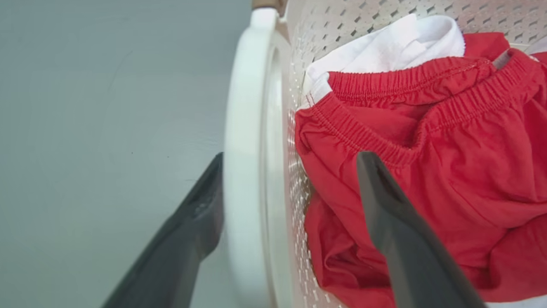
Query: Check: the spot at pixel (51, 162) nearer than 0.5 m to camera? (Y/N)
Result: Y.
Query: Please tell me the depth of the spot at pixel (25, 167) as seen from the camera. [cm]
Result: Somewhere near 25.7 cm.
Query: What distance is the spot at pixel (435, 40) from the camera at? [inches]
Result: Roughly 7.8 in from the viewpoint.
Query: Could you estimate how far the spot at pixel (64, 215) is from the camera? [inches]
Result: About 10.1 in from the camera.
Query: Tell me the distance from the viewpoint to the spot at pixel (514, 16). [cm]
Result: Looks like 18.8 cm.
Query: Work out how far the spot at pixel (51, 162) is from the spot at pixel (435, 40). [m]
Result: I'd say 0.305 m.
